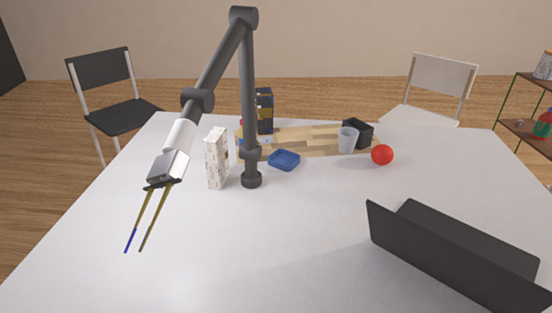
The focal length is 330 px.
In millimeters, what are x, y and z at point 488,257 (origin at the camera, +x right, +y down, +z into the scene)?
(519, 246, 812)

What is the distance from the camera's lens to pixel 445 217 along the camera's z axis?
3.038ft

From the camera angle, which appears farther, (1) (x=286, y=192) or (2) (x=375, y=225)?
(1) (x=286, y=192)

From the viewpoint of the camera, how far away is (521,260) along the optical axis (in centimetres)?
80.5

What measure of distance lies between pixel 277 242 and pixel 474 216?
0.571 m

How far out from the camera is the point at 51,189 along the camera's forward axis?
92.83 inches

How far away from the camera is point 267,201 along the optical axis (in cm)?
99.2

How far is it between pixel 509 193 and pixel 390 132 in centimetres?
46.5

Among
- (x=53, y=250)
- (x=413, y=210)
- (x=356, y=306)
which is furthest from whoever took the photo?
(x=413, y=210)

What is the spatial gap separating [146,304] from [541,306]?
74.2 centimetres

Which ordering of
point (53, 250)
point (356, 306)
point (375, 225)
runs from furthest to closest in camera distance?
1. point (53, 250)
2. point (375, 225)
3. point (356, 306)

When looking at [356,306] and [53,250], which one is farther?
[53,250]

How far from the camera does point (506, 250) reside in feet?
2.727

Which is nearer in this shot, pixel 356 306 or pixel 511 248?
pixel 356 306

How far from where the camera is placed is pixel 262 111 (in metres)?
1.264

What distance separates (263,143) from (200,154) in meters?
0.241

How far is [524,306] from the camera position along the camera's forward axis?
596 millimetres

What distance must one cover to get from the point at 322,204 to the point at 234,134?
1.687 ft

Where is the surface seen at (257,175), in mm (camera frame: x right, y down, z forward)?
(-58, 60, 1038)

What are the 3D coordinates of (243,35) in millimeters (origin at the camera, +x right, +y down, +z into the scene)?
(-76, -277, 764)

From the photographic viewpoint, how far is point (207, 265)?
79.7 cm

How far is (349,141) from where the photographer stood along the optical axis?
1170 mm

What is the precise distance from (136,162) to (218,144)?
1.240ft
